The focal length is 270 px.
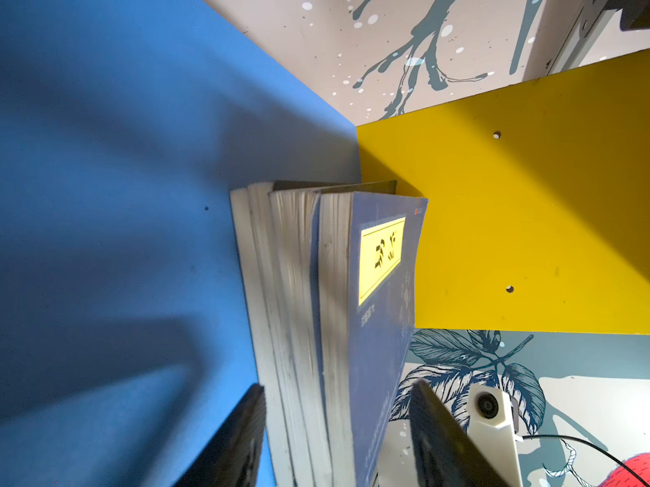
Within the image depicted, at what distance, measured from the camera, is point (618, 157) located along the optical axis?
199 millimetres

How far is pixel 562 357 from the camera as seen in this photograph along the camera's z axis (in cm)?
50.7

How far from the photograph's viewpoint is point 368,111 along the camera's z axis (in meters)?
0.571

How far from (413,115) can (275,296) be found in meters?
0.225

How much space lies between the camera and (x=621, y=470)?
0.470 metres

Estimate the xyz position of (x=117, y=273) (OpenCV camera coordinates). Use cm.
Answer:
(-5.6, 0.7, 7.8)

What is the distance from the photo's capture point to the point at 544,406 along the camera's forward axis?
522mm

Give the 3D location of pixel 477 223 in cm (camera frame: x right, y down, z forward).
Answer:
(13.9, -1.8, 24.3)

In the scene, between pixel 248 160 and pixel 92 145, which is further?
pixel 248 160

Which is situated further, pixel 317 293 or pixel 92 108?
pixel 317 293

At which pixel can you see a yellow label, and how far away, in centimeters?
(378, 265), 13.3 centimeters

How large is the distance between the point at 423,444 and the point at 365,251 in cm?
6.3

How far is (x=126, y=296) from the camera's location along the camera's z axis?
80 mm

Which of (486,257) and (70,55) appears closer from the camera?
(70,55)

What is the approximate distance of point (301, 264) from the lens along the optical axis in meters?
0.100

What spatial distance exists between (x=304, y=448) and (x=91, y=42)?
0.487ft

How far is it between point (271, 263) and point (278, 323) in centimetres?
2.3

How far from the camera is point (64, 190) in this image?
0.069 metres
